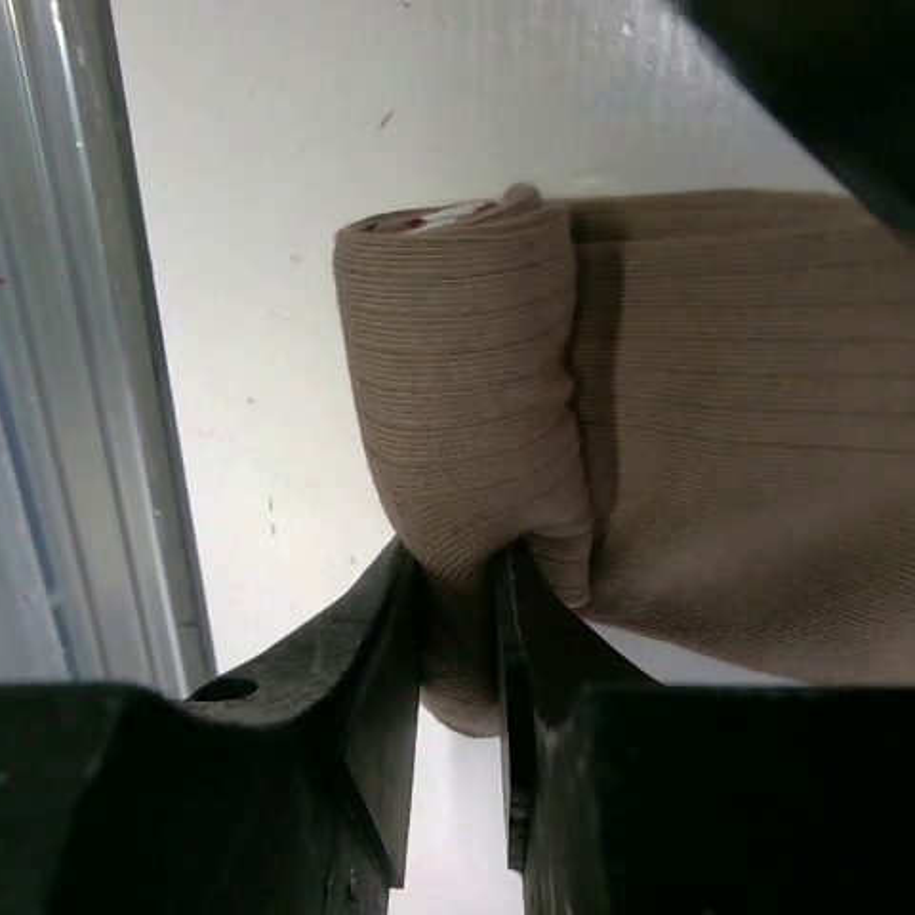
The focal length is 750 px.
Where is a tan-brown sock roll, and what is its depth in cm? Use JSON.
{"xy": [826, 447], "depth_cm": 10.8}
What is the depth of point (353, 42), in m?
0.14
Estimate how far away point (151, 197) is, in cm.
18.3
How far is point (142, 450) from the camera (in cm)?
22.1
